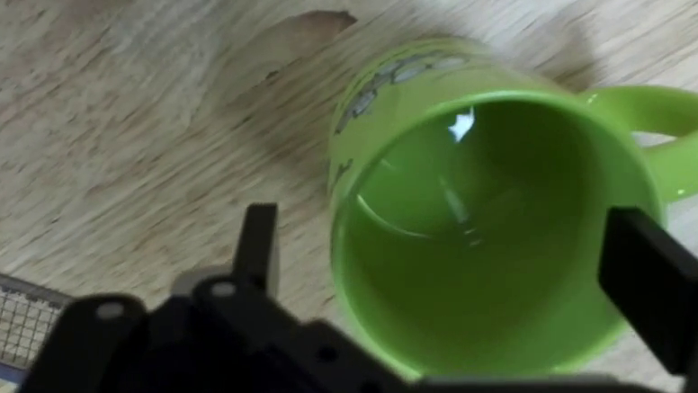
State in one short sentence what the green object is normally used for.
It is normally used for drinking beverages such as coffee or tea.

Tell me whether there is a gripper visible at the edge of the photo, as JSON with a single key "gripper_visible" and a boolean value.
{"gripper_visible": true}

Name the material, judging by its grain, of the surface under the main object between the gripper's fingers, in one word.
Wood

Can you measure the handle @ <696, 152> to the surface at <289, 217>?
14.6 cm

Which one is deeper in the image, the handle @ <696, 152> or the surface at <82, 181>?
the surface at <82, 181>

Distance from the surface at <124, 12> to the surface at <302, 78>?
7.0 cm

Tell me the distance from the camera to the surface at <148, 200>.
26.3 cm

